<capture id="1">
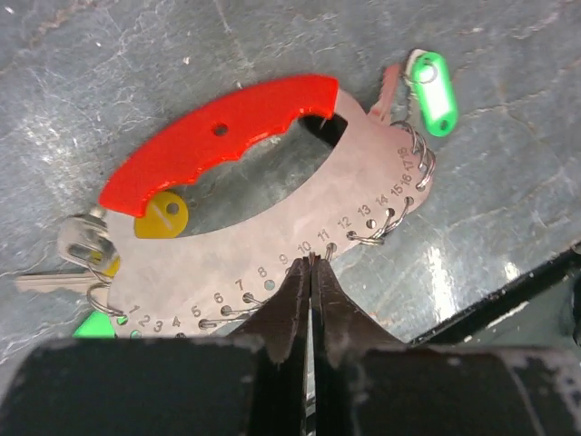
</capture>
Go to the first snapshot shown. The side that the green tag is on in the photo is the right.
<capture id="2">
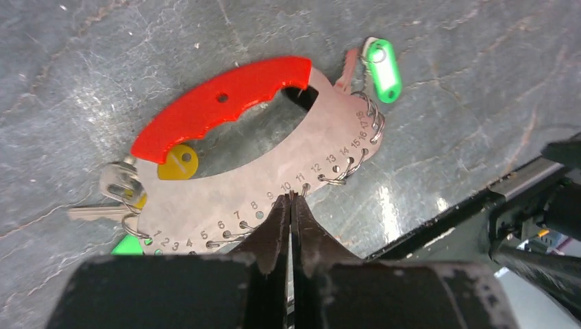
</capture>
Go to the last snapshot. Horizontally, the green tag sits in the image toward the right.
